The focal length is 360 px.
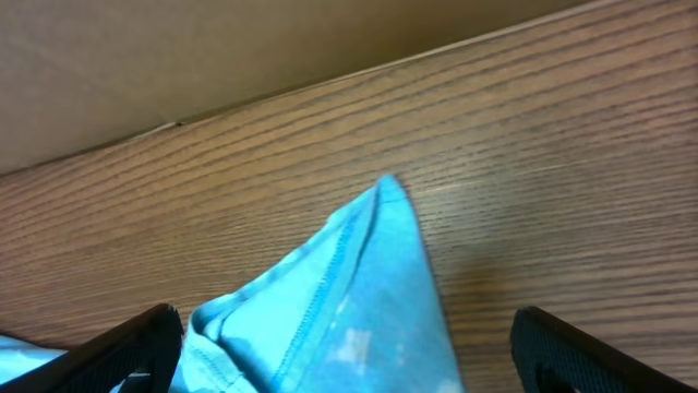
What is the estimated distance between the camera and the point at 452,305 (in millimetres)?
190

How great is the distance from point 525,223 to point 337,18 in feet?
0.53

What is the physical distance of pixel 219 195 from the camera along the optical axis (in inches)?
9.64

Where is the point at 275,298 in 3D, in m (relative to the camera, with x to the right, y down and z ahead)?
(-0.043, 0.063, 0.217)

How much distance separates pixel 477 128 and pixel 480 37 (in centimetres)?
5.8

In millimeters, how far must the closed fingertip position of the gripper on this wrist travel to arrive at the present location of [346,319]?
115

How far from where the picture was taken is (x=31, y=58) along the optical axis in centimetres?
20.9

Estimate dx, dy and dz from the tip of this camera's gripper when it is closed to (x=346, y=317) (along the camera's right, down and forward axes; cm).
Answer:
(0.0, 3.6, 10.9)

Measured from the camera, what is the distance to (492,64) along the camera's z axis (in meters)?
0.21

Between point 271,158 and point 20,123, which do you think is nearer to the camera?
point 271,158

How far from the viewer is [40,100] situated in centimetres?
24.2

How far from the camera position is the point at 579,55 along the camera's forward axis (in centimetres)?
19.5

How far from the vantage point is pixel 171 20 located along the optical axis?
0.655 feet

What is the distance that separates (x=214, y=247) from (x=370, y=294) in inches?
4.38

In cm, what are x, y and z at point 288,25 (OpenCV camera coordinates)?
(-3.5, -10.2, 21.3)

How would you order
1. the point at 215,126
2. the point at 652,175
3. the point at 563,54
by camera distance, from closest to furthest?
the point at 652,175
the point at 563,54
the point at 215,126

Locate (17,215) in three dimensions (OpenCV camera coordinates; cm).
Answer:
(-27.8, 1.7, 29.7)

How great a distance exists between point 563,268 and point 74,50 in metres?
0.30

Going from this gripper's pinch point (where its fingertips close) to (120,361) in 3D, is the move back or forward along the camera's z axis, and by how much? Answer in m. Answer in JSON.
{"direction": "back", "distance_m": 0.024}

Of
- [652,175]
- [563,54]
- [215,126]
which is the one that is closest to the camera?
[652,175]

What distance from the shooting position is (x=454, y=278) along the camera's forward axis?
0.19m

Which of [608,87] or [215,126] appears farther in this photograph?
[215,126]

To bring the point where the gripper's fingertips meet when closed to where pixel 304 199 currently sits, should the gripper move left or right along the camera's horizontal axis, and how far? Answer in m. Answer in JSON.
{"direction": "left", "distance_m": 0.026}

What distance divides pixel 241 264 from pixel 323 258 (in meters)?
0.06

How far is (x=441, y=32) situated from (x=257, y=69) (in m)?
0.12

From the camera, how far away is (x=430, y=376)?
0.611 feet

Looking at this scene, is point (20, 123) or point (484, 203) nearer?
point (484, 203)
